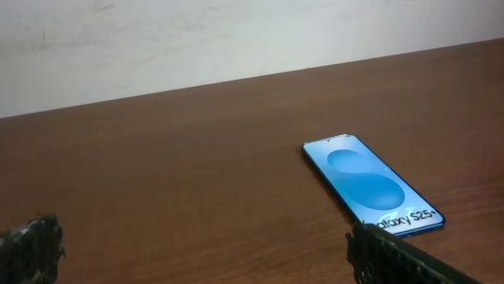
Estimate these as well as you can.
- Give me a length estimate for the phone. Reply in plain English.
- The overall length of the phone works out to 6.2 inches.
